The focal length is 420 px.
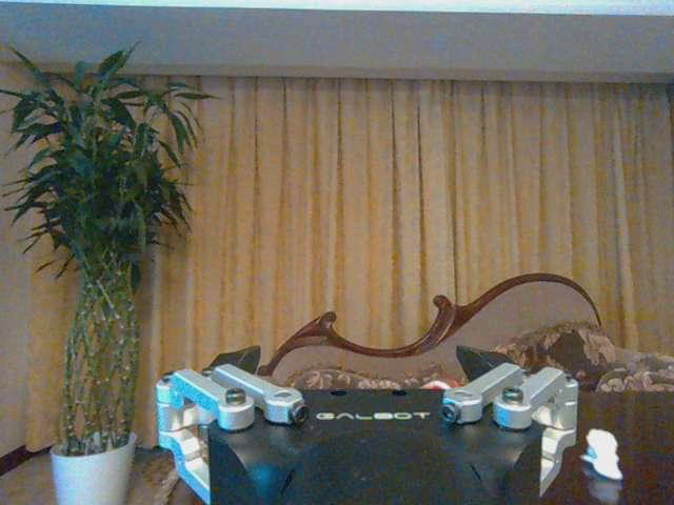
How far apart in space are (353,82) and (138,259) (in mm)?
1720

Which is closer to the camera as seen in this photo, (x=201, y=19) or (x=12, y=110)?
(x=201, y=19)

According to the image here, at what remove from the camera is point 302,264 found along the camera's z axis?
2.551 meters

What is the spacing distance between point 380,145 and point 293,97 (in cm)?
63.9

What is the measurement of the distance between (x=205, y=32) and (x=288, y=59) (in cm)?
47.5

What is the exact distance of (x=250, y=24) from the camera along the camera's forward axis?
6.513 feet

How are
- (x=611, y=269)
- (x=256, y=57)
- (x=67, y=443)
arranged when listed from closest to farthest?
1. (x=67, y=443)
2. (x=256, y=57)
3. (x=611, y=269)

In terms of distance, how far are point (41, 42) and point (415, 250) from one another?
7.654 ft

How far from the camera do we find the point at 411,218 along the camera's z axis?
8.467 ft

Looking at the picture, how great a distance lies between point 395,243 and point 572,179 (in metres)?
1.253

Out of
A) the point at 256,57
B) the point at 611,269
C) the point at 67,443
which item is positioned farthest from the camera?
the point at 611,269

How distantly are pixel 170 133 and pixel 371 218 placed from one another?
136.8cm

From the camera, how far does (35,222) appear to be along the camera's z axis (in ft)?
7.982

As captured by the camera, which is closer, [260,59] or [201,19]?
[201,19]

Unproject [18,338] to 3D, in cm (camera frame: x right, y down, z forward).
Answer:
(-186.7, 46.7, 239.0)

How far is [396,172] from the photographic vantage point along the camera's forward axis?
8.593ft

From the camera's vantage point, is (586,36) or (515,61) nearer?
(586,36)

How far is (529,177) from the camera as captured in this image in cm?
268.3

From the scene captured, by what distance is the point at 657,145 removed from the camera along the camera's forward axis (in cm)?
273.9

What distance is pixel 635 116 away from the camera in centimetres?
275.0

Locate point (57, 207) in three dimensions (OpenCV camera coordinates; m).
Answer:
(-1.328, -0.238, 1.936)

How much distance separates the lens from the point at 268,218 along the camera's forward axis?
258.4cm

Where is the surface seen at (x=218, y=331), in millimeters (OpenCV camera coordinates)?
(-742, 455, 2548)
